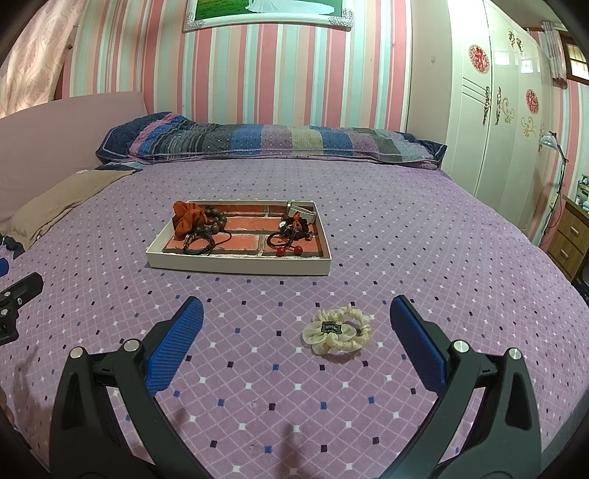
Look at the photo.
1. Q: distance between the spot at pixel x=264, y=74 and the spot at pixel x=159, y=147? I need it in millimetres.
980 mm
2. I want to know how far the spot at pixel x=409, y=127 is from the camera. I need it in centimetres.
157.1 cm
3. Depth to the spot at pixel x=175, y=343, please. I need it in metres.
0.073 m
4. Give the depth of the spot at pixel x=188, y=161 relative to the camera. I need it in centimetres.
107.8 cm
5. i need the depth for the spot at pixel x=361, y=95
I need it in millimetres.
1523 mm
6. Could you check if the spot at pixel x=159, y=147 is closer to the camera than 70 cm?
nope
